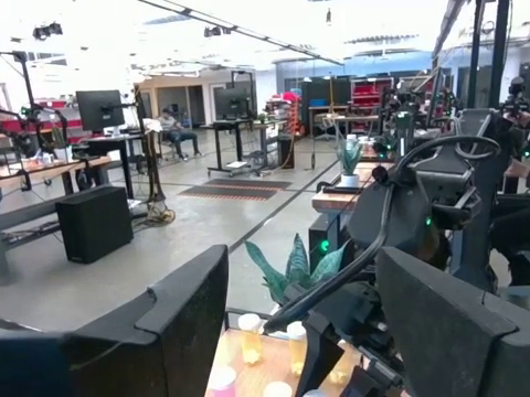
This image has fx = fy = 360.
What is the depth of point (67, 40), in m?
4.969
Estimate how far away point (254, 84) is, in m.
5.796
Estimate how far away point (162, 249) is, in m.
3.365
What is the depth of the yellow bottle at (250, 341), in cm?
45.9
